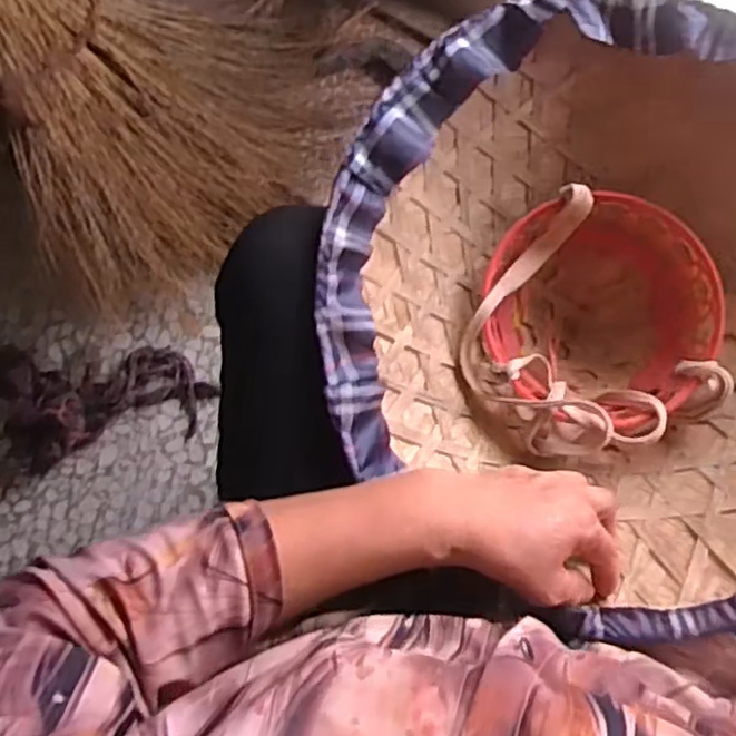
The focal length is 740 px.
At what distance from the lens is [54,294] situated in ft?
2.91

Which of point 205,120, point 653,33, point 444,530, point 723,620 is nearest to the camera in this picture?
point 444,530

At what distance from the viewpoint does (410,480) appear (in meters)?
0.42

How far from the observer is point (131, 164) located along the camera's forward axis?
857 millimetres

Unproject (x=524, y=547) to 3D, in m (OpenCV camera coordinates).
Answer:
(0.088, 0.098, 0.415)

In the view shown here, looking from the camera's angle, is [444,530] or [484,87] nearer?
[444,530]

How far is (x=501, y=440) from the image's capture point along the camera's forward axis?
1.914 feet

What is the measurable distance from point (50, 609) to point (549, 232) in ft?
1.35

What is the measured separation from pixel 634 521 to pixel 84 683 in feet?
1.20

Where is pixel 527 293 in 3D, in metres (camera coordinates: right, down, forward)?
(0.135, -0.063, 0.615)

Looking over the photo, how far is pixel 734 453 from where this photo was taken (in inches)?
20.62

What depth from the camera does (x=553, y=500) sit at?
1.420 ft

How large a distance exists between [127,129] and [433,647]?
701 mm

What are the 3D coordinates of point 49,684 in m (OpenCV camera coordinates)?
(-0.128, 0.127, 0.323)

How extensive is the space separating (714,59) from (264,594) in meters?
0.47

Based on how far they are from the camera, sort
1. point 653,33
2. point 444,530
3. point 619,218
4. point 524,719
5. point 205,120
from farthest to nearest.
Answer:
point 205,120 > point 619,218 > point 653,33 > point 444,530 > point 524,719

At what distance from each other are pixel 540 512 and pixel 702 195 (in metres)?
0.30

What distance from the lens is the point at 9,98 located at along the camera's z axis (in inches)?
29.59

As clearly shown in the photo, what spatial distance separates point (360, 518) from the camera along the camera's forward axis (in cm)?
40.2

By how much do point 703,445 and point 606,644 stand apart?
6.54 inches

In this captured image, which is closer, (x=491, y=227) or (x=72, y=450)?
(x=491, y=227)

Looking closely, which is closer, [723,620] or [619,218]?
[723,620]

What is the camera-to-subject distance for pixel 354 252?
0.49 m
